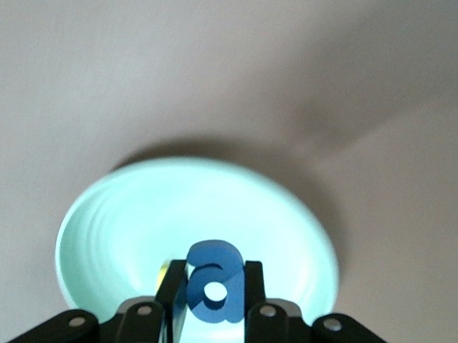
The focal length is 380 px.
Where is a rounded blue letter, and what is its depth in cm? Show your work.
Position in the image: (214, 281)
Edges: (215, 240), (215, 323)
Apparent size = 323 - 240 = 83 px
Physical size ≈ 3.3 cm
Distance = focal length * physical size / apparent size = 380 * 3.3 / 83 = 15.1 cm
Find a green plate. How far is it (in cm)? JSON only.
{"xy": [111, 225], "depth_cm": 27.7}
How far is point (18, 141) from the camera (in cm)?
26.0
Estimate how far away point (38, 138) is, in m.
0.257
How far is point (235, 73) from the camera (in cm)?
22.8
